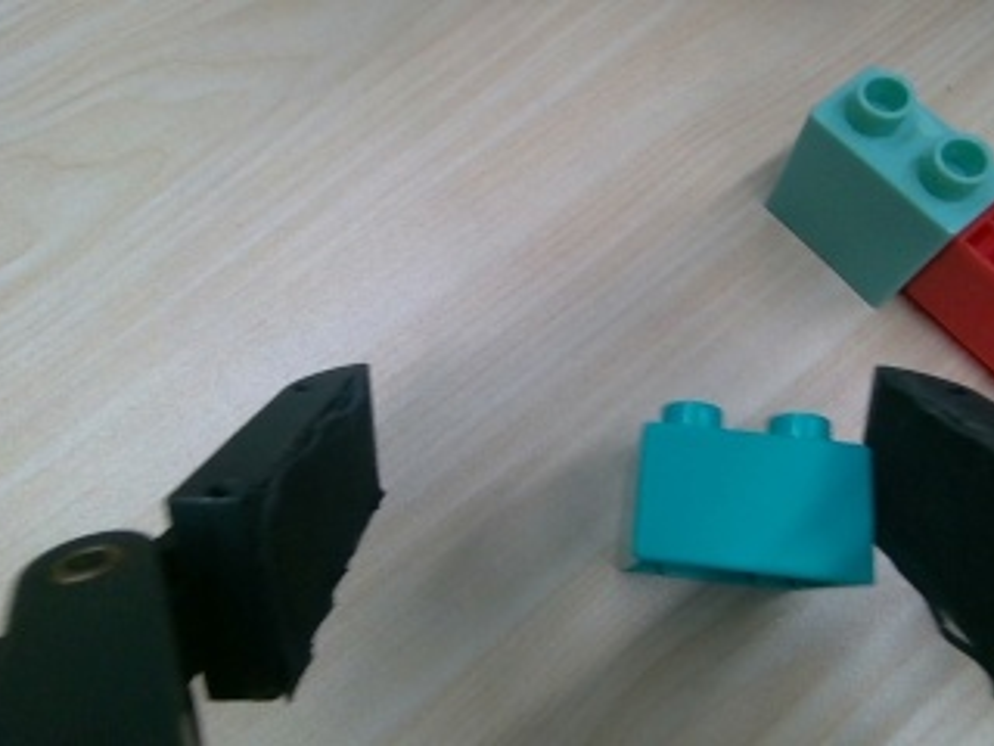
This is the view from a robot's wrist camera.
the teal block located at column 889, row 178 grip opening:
3.2 cm
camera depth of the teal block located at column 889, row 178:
11.1 cm
